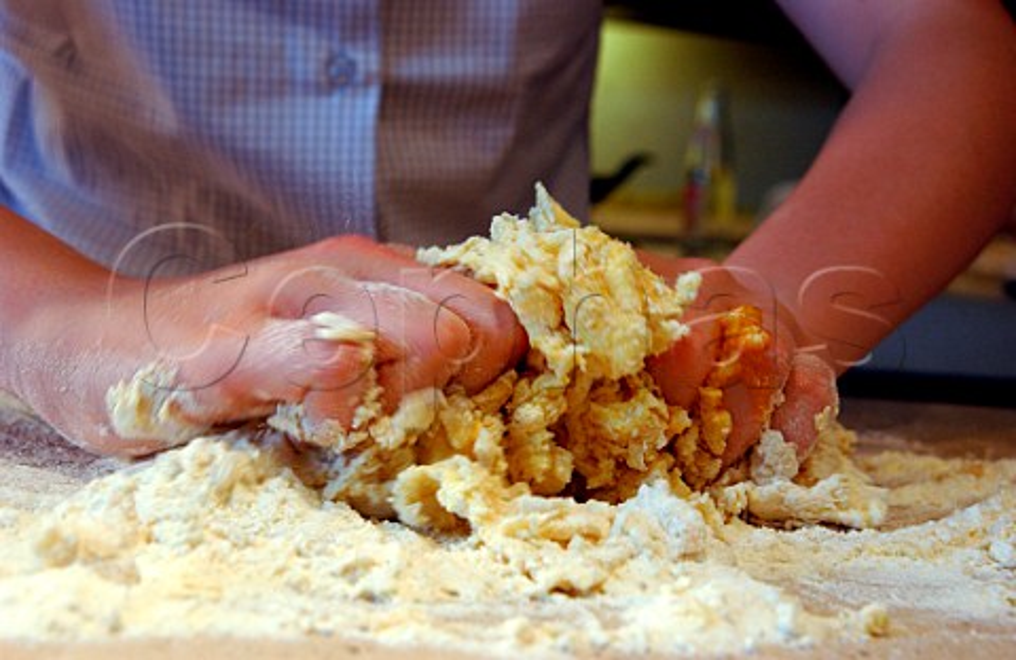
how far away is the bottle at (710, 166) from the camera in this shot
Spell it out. ten feet
